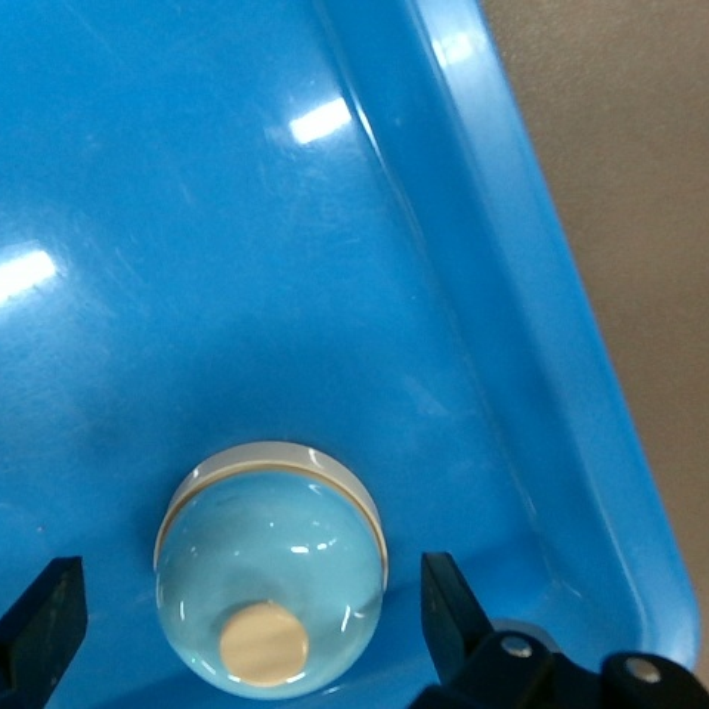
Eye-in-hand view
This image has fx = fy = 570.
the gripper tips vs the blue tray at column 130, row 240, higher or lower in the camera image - lower
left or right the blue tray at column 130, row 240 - left
